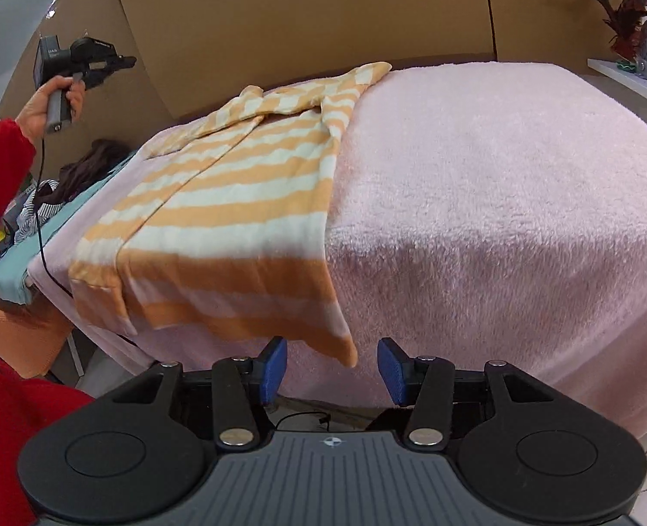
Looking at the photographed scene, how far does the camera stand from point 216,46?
470 mm

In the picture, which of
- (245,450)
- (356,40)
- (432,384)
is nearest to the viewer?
(245,450)

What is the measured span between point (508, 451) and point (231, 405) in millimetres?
61

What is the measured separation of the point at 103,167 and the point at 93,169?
0.100ft

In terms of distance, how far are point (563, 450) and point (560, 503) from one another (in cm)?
1.4

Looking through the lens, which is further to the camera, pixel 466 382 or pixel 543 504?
pixel 466 382

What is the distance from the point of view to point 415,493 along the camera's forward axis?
0.039 metres

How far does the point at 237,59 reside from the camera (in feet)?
1.589

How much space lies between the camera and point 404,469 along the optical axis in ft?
0.151

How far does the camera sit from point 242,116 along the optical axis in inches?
13.74

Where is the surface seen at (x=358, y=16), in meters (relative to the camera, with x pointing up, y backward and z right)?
(0.386, -0.393, 0.050)

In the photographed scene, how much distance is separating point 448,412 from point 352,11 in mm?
536

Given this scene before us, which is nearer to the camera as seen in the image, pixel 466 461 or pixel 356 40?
pixel 466 461

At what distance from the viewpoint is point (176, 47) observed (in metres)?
0.478

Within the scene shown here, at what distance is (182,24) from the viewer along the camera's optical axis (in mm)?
438

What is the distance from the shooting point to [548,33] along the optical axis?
0.322m

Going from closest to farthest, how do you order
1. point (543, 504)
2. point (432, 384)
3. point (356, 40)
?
1. point (543, 504)
2. point (432, 384)
3. point (356, 40)

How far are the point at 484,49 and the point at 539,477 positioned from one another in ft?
1.830

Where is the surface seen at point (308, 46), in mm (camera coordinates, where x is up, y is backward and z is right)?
(360, -450, -28)

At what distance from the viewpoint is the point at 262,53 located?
18.50 inches

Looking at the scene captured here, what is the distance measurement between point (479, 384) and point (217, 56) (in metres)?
0.629

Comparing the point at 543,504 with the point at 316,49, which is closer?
the point at 543,504

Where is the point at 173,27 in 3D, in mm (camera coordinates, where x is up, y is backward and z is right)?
(451, -445, -292)
